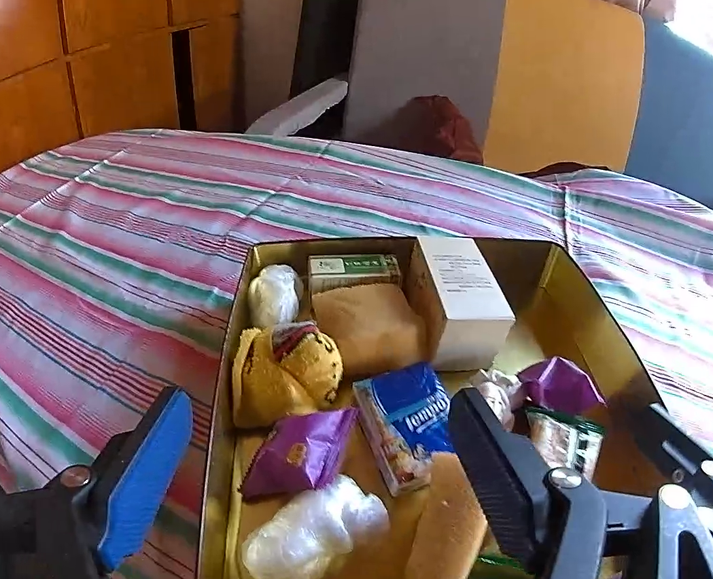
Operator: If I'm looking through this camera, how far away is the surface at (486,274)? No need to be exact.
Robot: It's about 30 cm away.
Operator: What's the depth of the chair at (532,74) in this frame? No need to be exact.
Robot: It's about 85 cm away.
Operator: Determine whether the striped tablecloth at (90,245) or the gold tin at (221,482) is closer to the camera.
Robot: Going with the gold tin.
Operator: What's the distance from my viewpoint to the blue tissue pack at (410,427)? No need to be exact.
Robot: The depth is 23 cm.
